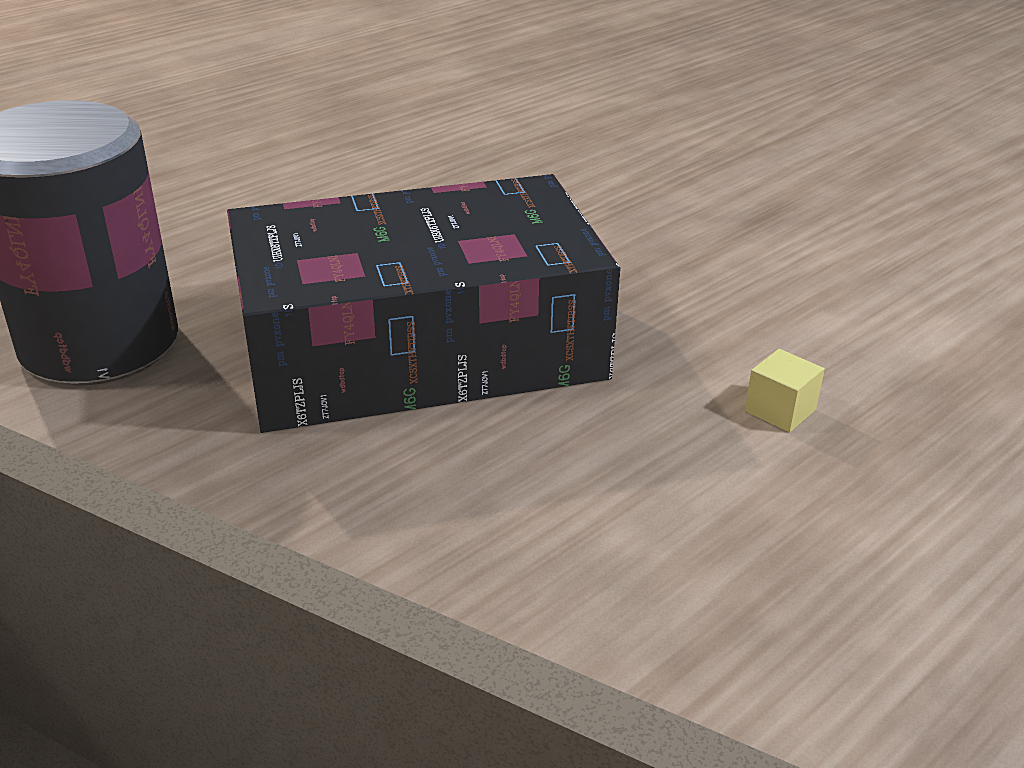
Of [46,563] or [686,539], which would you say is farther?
[686,539]

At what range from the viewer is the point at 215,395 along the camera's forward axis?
0.505 meters

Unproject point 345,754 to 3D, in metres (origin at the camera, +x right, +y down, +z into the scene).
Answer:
(-0.039, 0.087, 0.263)

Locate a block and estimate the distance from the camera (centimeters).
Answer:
(784, 390), 47.9 centimeters

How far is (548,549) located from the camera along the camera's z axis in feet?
1.399

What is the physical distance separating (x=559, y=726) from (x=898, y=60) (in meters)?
0.796

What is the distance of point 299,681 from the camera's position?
256 millimetres

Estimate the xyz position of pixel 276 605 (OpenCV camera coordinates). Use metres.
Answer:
(-0.051, 0.048, 0.244)

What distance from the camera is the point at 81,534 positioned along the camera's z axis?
0.888 ft

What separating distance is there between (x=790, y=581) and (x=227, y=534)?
0.234 metres

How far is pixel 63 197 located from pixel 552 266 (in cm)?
20.4

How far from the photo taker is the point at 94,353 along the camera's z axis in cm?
49.7

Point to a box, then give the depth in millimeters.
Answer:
(421, 299), 466 millimeters

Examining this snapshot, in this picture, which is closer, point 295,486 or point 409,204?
point 295,486

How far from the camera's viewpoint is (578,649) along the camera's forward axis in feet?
1.267

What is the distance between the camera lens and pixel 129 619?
282 mm

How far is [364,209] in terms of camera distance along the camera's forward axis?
52.4cm

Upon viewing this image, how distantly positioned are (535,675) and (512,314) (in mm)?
272

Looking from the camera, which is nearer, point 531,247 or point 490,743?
point 490,743
